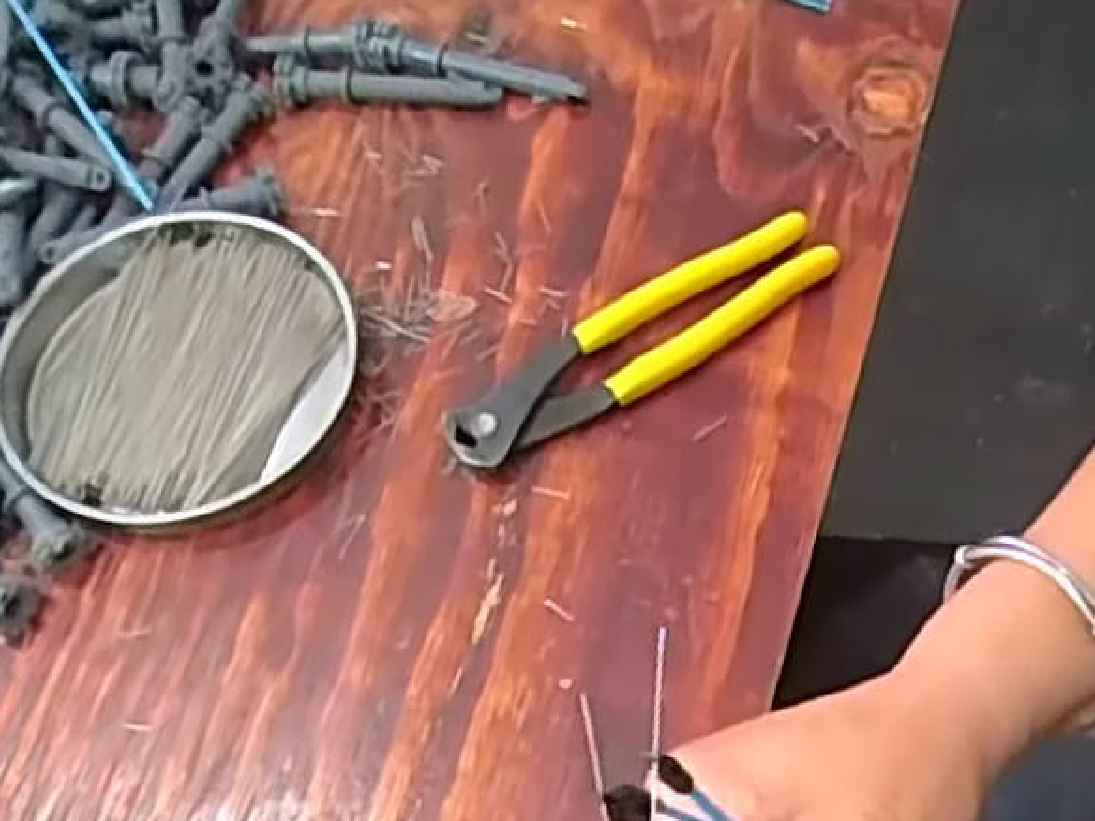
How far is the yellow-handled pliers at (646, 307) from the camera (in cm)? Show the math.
Opposite edges: (455, 458), (810, 238)
Actual size across the view ≈ 16.1 cm
Size in pixels = sqrt((810 - 455)^2 + (458 - 238)^2) = 418 px
Focal length ≈ 1310 px
Depth = focal length * actual size / size in pixels = 1310 * 16.1 / 418 = 50.5 cm
